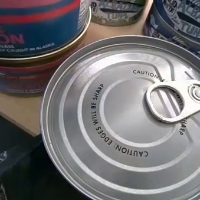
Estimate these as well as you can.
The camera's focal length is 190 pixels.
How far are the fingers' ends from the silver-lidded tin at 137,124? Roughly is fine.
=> The fingertips are 3 cm from the silver-lidded tin at 137,124.
